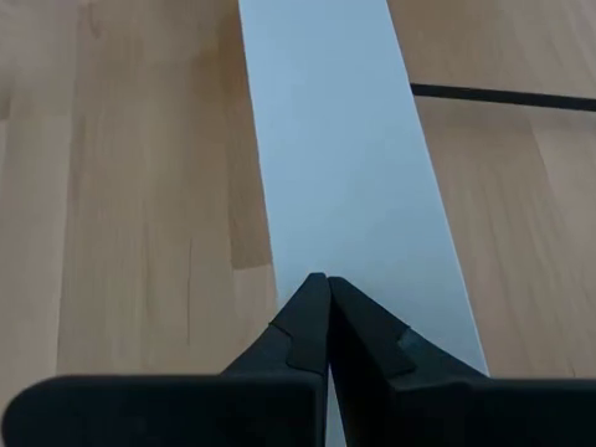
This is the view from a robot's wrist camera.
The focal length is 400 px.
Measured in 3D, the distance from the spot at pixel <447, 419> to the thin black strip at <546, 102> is 18.4 cm.
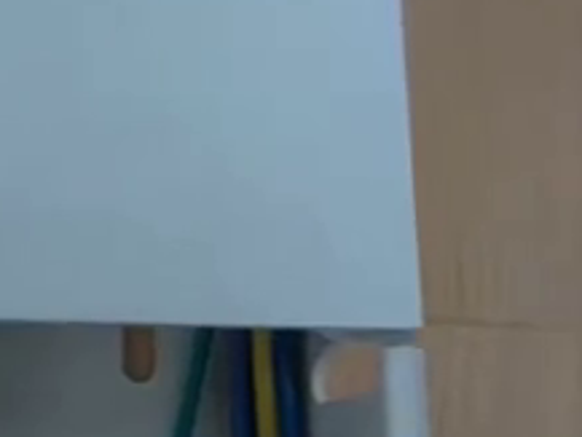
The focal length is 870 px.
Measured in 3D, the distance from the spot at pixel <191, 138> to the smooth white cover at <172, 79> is 0.7 cm.
